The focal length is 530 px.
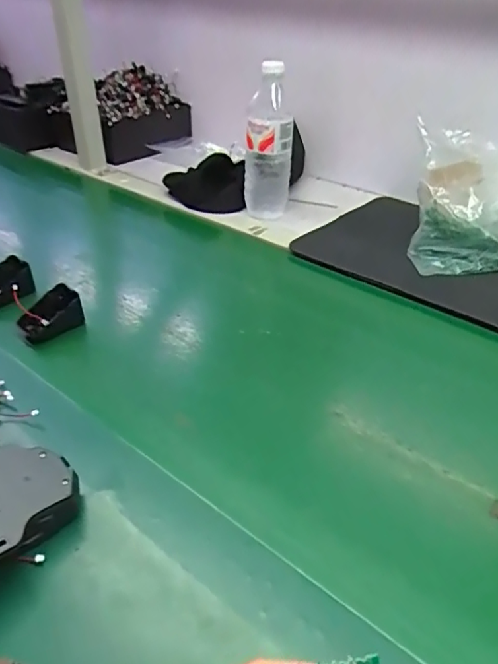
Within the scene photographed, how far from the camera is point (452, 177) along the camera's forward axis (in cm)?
75.3

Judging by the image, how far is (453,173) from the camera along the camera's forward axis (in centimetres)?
75.5

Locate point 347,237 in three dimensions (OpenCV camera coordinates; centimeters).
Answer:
(15.2, -14.5, 81.7)

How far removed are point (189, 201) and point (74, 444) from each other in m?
0.543

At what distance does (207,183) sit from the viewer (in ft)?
2.967

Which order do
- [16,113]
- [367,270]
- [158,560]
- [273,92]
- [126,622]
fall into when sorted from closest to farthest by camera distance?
1. [126,622]
2. [158,560]
3. [367,270]
4. [273,92]
5. [16,113]

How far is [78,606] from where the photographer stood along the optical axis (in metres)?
0.350

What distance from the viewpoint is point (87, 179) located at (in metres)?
1.038

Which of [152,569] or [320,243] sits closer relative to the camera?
[152,569]

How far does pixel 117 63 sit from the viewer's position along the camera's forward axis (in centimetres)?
115.0

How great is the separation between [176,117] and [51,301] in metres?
0.789

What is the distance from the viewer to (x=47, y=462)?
394 millimetres

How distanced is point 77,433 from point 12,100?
0.908 metres

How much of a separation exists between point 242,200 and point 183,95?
0.586m

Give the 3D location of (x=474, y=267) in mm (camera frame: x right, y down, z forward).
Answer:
(315, -90, 742)

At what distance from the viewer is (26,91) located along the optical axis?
1171 mm

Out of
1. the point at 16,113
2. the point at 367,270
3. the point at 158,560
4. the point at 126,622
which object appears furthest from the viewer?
the point at 16,113

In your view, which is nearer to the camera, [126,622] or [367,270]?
[126,622]

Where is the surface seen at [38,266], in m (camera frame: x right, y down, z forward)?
(-0.490, -0.151, 1.238)

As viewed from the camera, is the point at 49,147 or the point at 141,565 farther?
the point at 49,147

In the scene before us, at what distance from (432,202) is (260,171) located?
282mm

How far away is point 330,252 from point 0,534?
56.9 centimetres

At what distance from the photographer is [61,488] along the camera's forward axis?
1.244ft
